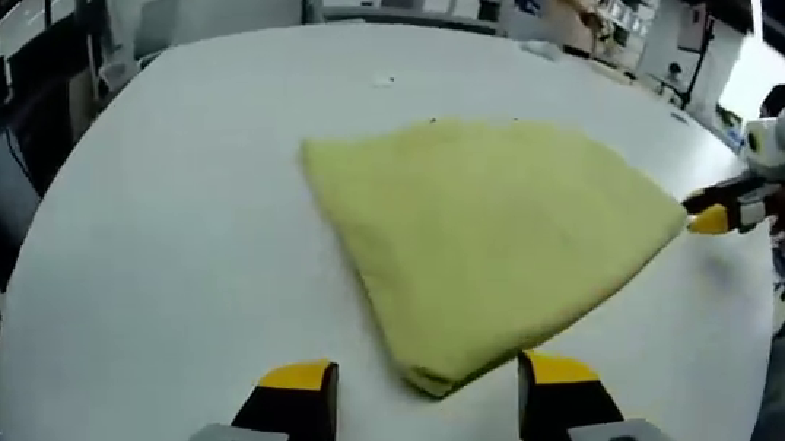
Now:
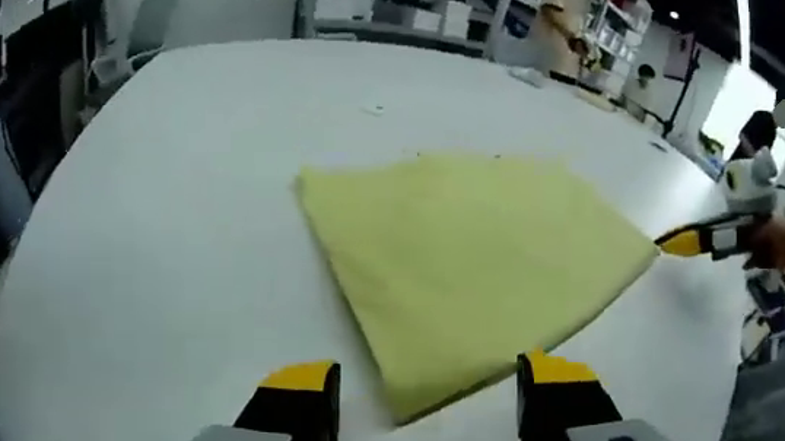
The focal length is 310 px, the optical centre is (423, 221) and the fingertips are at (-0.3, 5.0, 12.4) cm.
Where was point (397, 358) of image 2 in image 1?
[411, 331]
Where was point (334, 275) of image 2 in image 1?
[344, 247]
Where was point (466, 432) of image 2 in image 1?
[477, 416]
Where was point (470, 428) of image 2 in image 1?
[481, 411]
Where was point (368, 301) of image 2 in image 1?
[379, 273]
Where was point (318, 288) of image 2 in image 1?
[327, 261]
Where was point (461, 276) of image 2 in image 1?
[479, 243]
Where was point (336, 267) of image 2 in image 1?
[345, 239]
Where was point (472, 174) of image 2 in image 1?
[488, 139]
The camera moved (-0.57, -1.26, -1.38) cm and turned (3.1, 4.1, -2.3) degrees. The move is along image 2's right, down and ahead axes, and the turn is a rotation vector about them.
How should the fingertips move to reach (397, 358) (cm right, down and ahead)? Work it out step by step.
In image 1: (411, 331)
Lens distortion: small
Corrected for the turn = (411, 331) rotated by (-3.1, -4.1, 2.3) degrees = (383, 350)
Disparity in x = 383 - 397 = -14 px
Pixels from centre = 383 - 423 = -40 px
Depth = (focal length * move right - pixels from centre * move ahead) / disparity = (310 * (-0.57) - (-40) * (-1.38)) / (-14) = (-176.7 - 55.2) / (-14) = -231.9 / (-14) = 16.6 cm
Right of the camera ~ -1.5 cm
Down from the camera ~ 7.9 cm
From the fingertips = (right, down, depth) - fingertips = (-1.5, 7.9, 16.6) - (-0.3, 5.0, 12.4) = (-1.2, 2.9, 4.2) cm
Would the fingertips close on that exact spot? no
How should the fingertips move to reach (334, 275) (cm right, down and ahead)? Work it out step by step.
In image 1: (344, 247)
Lens distortion: small
Corrected for the turn = (344, 247) rotated by (-3.1, -4.1, 2.3) degrees = (318, 261)
Disparity in x = 318 - 334 = -16 px
Pixels from centre = 318 - 423 = -105 px
Depth = (focal length * move right - pixels from centre * move ahead) / disparity = (310 * (-0.57) - (-105) * (-1.38)) / (-16) = (-176.7 - 144.9) / (-16) = -321.6 / (-16) = 20.1 cm
Right of the camera ~ -6.0 cm
Down from the camera ~ 3.6 cm
From the fingertips = (right, down, depth) - fingertips = (-6.0, 3.6, 20.1) - (-0.3, 5.0, 12.4) = (-5.7, -1.4, 7.7) cm
Would the fingertips close on that exact spot? no
